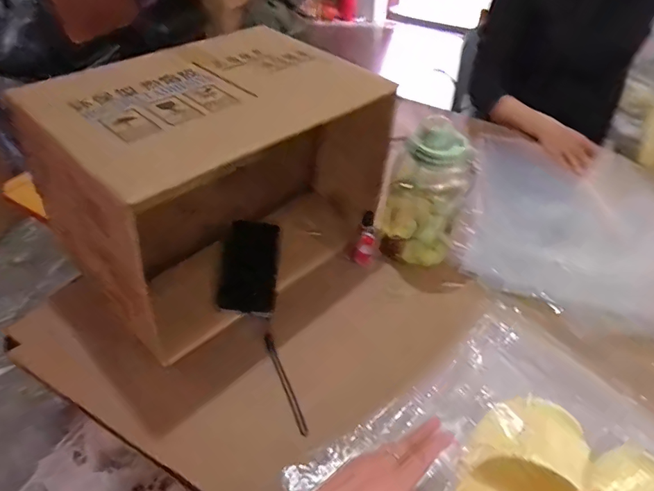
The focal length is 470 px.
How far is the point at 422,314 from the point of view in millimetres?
619

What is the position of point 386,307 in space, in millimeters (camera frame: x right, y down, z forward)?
(78, 82, 616)

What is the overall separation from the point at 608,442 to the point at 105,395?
65.5 cm

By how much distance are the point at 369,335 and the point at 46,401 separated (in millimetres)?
1075

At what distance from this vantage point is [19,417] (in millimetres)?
1231

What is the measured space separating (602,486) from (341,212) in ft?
1.572

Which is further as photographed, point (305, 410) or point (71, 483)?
point (71, 483)

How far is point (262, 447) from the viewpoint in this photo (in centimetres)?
58.5

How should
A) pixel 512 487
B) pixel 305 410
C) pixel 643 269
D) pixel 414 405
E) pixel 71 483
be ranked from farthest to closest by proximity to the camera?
1. pixel 71 483
2. pixel 643 269
3. pixel 305 410
4. pixel 414 405
5. pixel 512 487

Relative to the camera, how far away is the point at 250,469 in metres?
0.581

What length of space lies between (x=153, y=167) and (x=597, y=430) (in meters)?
0.684

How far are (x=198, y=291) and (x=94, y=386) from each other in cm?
22.8

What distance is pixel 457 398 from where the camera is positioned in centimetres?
51.6

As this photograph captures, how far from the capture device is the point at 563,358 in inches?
23.61

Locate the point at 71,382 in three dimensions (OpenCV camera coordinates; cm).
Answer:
(-37.0, 19.8, 66.3)

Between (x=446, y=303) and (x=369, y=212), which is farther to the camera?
(x=369, y=212)

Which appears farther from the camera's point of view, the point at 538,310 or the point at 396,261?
the point at 396,261

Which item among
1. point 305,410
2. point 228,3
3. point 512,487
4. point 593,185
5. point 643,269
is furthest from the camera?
point 228,3

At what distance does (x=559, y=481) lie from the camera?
1.473 feet

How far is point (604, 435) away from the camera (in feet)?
1.710

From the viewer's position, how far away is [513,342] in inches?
23.63

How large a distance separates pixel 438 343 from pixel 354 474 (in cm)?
22.8

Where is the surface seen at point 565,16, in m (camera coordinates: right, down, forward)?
(0.516, -0.495, 1.035)
